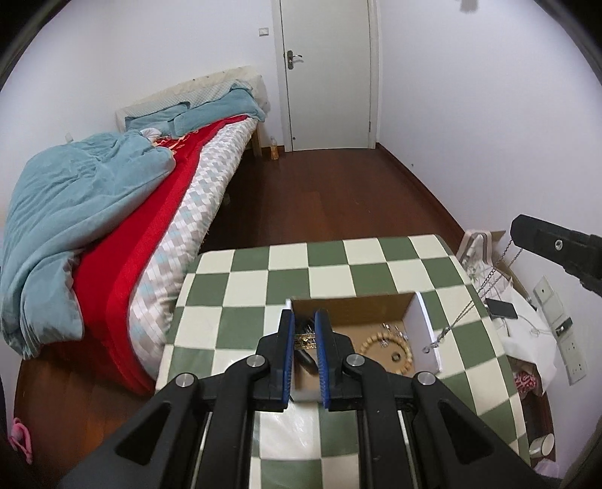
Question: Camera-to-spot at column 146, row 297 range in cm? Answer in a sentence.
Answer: I'd estimate 35.8 centimetres.

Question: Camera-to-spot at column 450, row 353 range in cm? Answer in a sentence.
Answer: I'd estimate 27.1 centimetres.

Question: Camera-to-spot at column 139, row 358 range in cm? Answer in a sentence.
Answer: I'd estimate 32.0 centimetres.

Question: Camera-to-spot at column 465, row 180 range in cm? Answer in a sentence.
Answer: I'd estimate 93.0 centimetres.

